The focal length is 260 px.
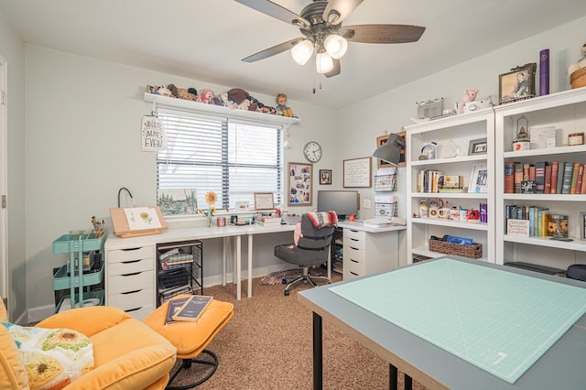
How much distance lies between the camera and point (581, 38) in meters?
2.01

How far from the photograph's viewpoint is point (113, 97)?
270 centimetres

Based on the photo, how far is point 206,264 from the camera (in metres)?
3.21

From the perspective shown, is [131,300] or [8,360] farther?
[131,300]

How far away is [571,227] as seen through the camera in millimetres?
2094

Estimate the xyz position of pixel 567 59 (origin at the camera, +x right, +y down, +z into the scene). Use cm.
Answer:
(215, -106, 208)

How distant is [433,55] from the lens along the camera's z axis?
2.54m

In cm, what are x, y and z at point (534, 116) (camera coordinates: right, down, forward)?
(205, -66, 225)

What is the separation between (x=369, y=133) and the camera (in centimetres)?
371

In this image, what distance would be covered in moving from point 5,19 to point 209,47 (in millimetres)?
1451

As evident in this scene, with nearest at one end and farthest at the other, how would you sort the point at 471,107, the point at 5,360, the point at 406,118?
the point at 5,360 < the point at 471,107 < the point at 406,118

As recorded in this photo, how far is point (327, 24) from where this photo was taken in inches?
64.0

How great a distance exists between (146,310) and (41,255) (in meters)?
1.16

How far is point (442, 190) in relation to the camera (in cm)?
277

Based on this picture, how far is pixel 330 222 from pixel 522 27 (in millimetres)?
2284

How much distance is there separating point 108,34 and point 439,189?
11.1ft

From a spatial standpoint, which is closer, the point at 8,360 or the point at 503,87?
the point at 8,360

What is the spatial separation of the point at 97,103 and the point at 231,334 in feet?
8.32

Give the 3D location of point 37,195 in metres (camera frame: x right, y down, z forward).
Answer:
(-2.32, 0.00, 2.41)

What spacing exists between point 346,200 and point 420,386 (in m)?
2.30

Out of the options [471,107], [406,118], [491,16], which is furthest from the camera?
[406,118]

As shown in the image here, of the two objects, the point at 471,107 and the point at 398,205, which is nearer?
the point at 471,107

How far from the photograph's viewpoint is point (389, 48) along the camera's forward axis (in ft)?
7.84
